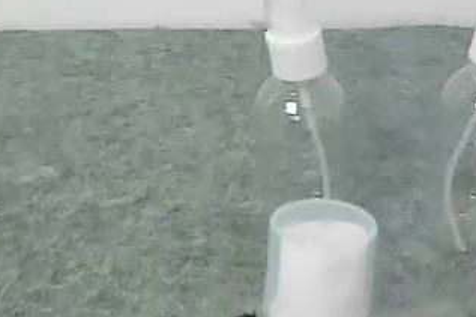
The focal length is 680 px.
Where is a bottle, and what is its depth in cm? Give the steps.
Pixel: (301, 102)
Endpoints: (259, 90), (341, 90)
Span in the image = 341 - 259 = 82 px
Physical span: about 3.0 cm
Distance from the camera = focal length * physical span / span in the image = 680 * 3.0 / 82 = 24.9 cm
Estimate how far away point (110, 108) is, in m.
0.383
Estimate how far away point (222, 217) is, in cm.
33.1
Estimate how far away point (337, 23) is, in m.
0.445
